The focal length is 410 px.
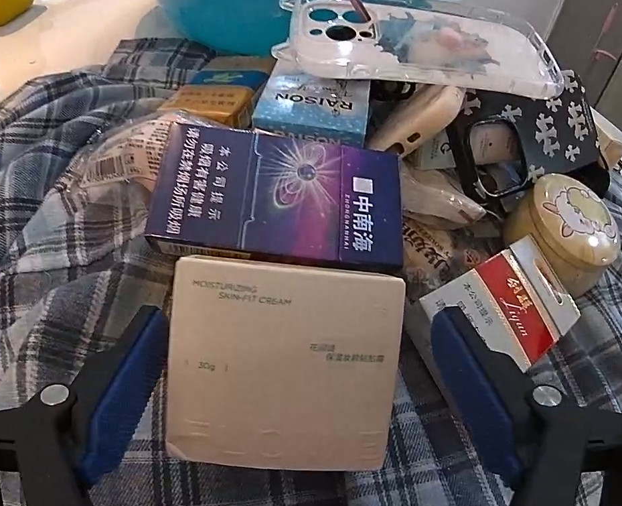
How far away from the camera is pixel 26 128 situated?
0.630 feet

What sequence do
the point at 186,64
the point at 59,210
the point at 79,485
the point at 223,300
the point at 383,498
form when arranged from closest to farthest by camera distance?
1. the point at 79,485
2. the point at 223,300
3. the point at 383,498
4. the point at 59,210
5. the point at 186,64

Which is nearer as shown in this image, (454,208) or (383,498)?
(383,498)

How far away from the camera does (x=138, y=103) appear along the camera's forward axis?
0.23 m

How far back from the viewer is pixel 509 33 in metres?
0.20

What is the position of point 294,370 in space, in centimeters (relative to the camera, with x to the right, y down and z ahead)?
(-0.4, 2.9, 9.8)

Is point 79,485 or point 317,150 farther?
point 317,150

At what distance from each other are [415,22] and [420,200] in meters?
0.10

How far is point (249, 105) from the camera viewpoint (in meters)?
0.22

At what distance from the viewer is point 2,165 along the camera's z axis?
0.18 m

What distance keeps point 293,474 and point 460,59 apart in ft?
0.67

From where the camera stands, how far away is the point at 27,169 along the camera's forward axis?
0.560 feet

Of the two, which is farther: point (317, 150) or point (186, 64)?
point (186, 64)

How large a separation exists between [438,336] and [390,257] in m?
0.05

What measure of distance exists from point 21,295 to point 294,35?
0.577ft

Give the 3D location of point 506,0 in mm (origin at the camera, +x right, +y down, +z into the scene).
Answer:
(853, -1044, 1368)

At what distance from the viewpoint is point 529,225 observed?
20.3 cm

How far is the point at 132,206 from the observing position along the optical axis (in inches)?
7.21

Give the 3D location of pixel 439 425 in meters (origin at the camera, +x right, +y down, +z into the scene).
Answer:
(0.053, 0.073, 0.155)

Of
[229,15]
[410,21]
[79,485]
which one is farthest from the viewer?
[229,15]

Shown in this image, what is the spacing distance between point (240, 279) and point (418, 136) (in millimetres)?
118

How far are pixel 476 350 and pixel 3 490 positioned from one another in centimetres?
15.7

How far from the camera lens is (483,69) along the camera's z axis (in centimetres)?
18.1
